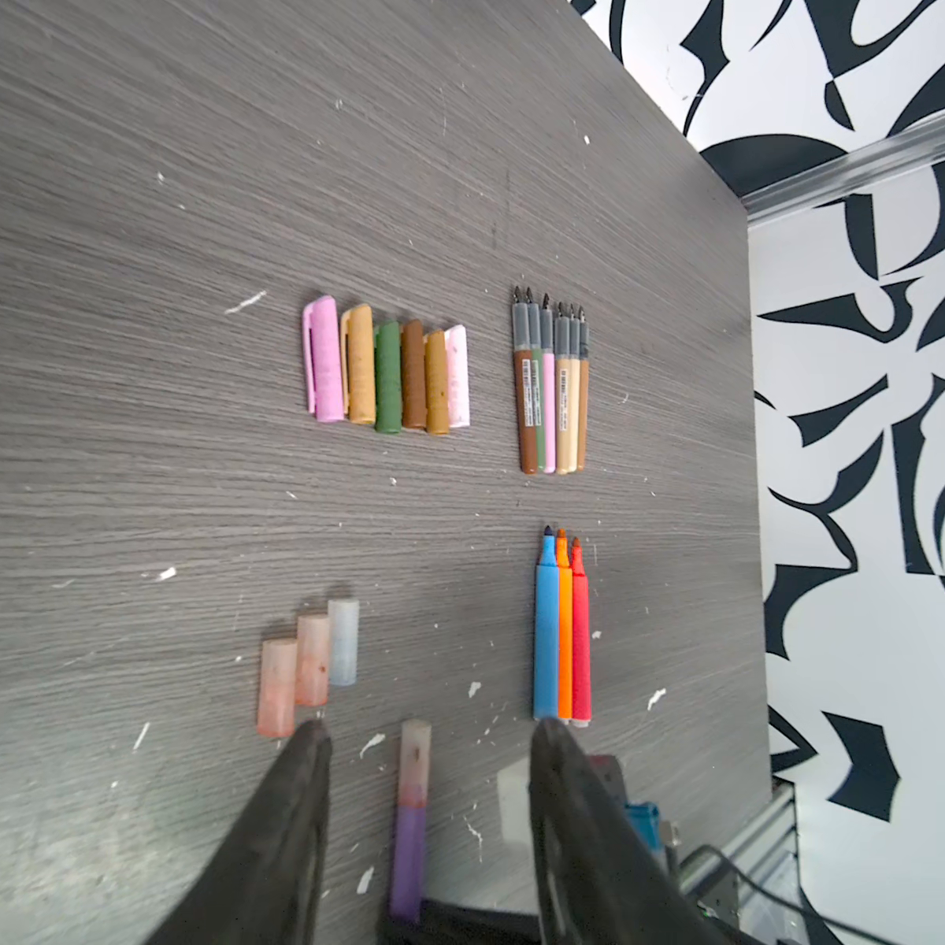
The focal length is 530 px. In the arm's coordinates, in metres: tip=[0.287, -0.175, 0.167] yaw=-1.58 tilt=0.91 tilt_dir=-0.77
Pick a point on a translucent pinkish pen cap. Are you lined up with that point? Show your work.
Translucent pinkish pen cap: pixel (278, 651)
Spot straight below the gripper: (157, 632)
Error right in the picture ≈ 0.048 m
Error up in the picture ≈ -0.012 m
Picture right, in the arm's axes = (cos(yaw), sin(yaw)) = (cos(-1.58), sin(-1.58)) = (-0.009, -1.000)
Picture up, in the arm's axes = (-sin(yaw), cos(yaw)) = (1.000, -0.009)
Move = error right × picture right + error up × picture up = 0.048 × (-0.009, -1.000) + (-0.012) × (1.000, -0.009) = (-0.012, -0.048) m
New position = tip + move = (0.287, -0.175) + (-0.012, -0.048) = (0.275, -0.223) m
Distance to move = √((-0.012)² + (-0.048)²) = 0.049 m
Lined up (within 0.02 m)? 0.049 ≥ 0.02, so no
